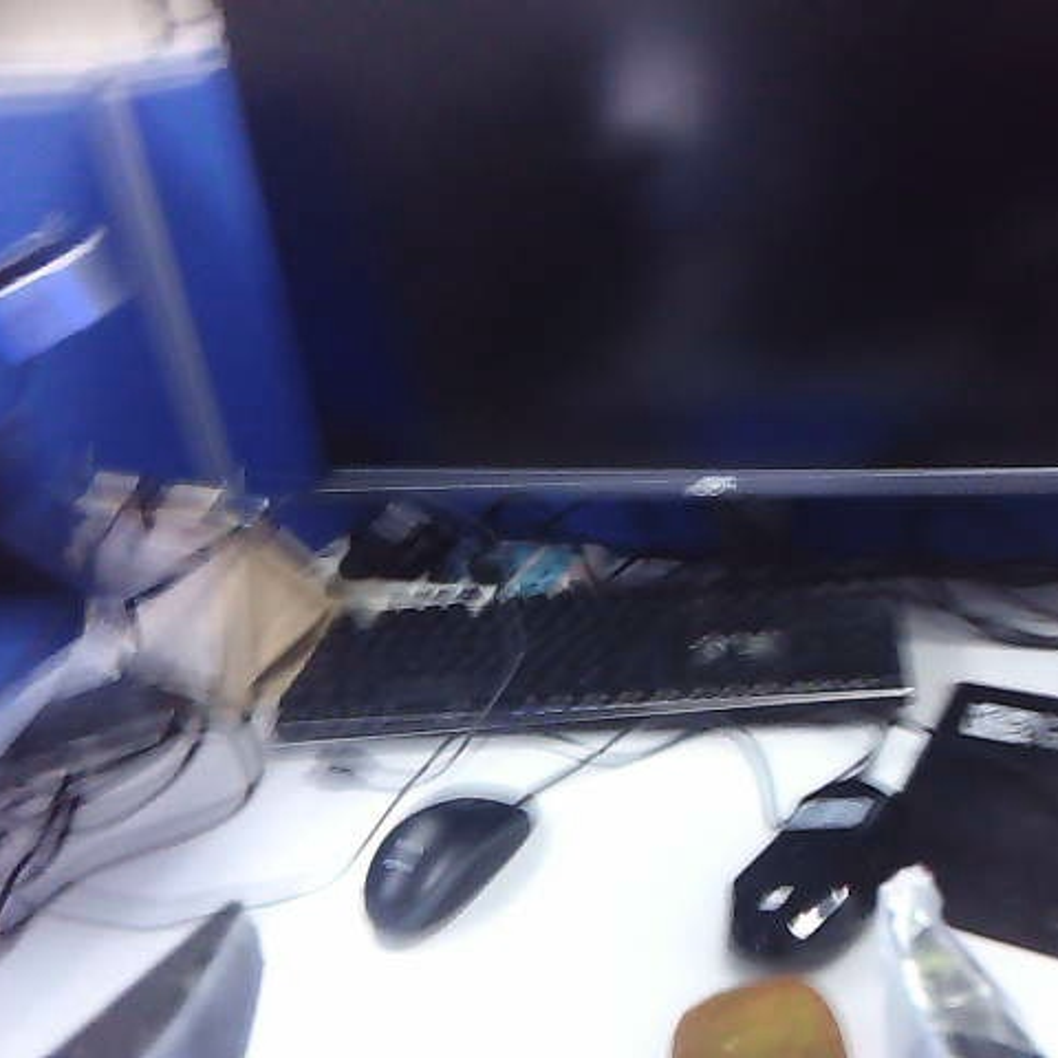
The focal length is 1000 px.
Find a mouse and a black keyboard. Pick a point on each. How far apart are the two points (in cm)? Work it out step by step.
Mouse: at (446, 849), depth ≈ 53.5 cm
Black keyboard: at (646, 651), depth ≈ 68.2 cm
Gap in the image plane ≈ 13.6 cm
Depth gap = 68.2 − 53.5 = 14.7 cm
Distance = √(gap in the image plane² + depth gap²) = √(13.6² + 14.7²) = 20.0 cm
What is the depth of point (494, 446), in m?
0.705
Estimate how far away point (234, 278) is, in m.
0.873
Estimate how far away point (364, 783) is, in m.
0.646
